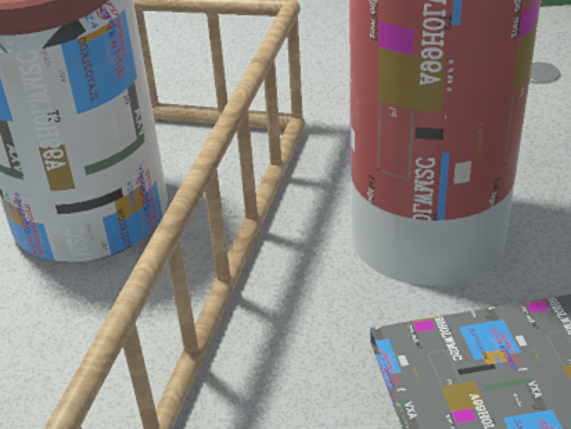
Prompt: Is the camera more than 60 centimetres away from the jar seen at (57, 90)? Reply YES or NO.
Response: NO

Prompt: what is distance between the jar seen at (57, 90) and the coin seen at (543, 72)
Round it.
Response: Estimated: 32 centimetres.

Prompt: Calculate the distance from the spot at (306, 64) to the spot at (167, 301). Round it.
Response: My estimate is 23 centimetres.

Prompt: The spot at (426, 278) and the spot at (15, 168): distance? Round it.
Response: They're about 20 centimetres apart.

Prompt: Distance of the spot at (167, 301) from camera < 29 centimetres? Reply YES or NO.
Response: NO

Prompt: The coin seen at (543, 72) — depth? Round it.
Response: Roughly 57 centimetres from the viewpoint.

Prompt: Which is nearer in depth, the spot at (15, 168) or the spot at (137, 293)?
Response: The closer one is the spot at (137, 293).

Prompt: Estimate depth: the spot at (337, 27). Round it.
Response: Its depth is about 64 centimetres.

